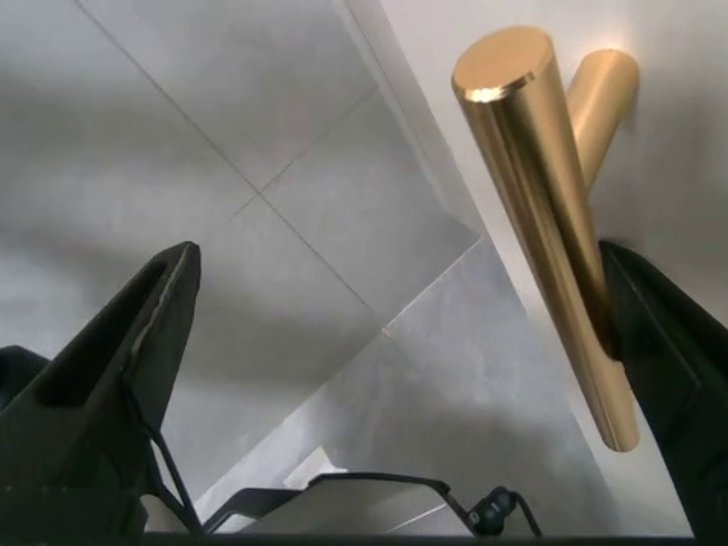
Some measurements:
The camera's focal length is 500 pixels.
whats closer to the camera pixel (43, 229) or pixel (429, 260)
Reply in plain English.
The nearer one is pixel (43, 229).
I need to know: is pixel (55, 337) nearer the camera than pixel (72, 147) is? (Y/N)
N
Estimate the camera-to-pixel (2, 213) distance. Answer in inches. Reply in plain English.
About 19.7 inches from the camera.
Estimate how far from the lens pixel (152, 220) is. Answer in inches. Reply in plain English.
Approximately 22.6 inches.
